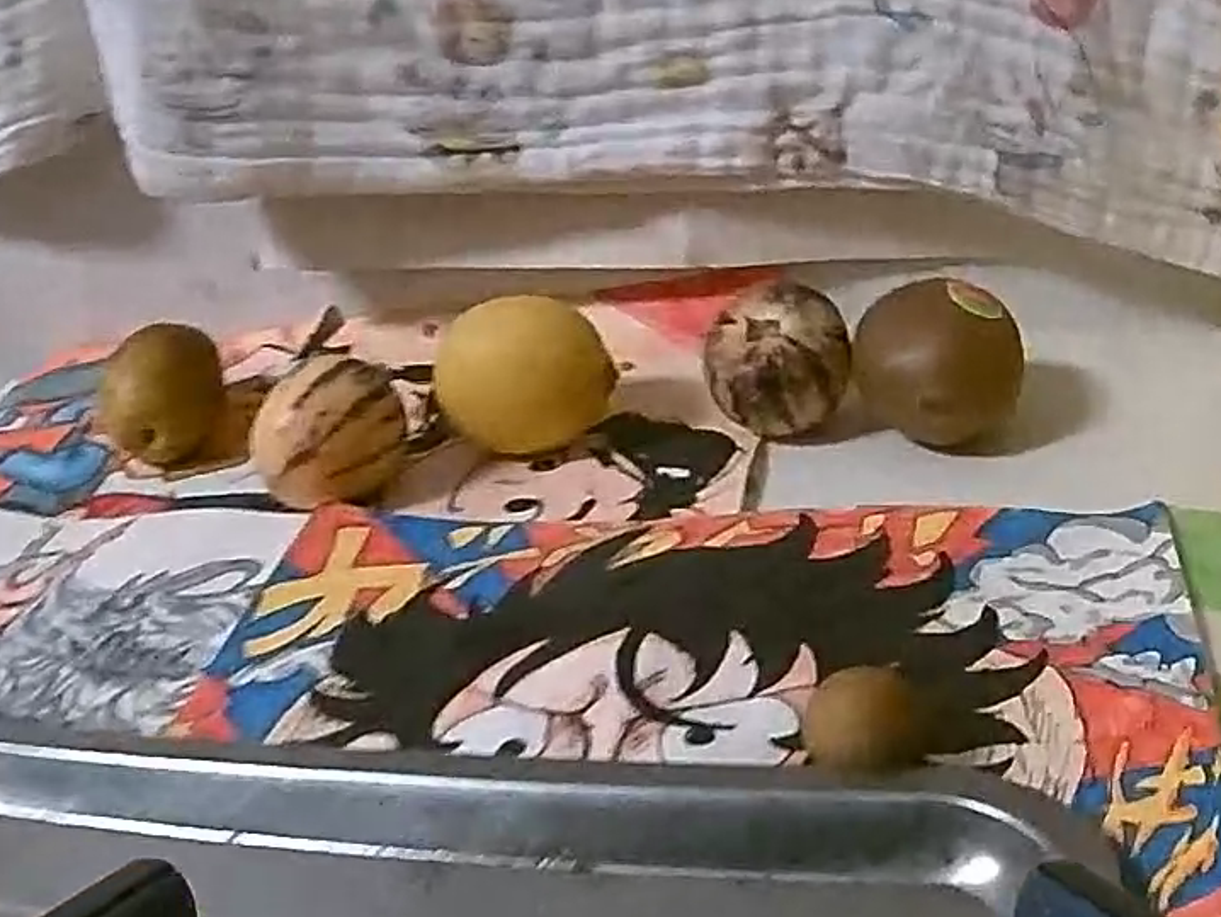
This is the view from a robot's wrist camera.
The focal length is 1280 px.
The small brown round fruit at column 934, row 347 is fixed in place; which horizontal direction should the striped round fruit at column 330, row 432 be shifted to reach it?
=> right
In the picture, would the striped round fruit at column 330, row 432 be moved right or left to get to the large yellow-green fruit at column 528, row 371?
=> right
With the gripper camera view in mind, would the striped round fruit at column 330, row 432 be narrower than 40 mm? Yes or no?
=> no
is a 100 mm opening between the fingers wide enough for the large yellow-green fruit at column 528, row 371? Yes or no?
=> yes
